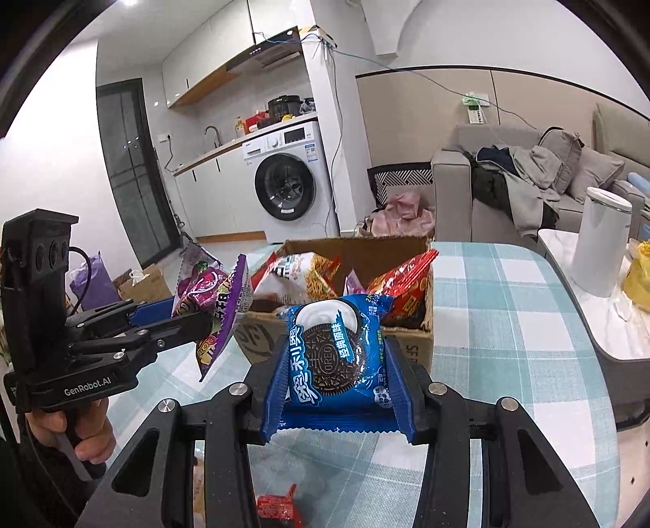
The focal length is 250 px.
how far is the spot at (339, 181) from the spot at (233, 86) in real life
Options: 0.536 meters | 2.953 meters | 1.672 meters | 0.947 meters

1.672 meters

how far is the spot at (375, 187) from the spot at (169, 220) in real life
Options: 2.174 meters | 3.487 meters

2.174 meters

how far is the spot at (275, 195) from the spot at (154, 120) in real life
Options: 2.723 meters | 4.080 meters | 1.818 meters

1.818 meters

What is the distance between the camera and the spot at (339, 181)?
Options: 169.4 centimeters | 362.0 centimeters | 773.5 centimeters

169.4 centimeters

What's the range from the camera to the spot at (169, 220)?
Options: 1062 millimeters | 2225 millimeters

2225 millimeters

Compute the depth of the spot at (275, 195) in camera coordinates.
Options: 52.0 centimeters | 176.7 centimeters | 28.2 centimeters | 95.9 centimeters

176.7 centimeters

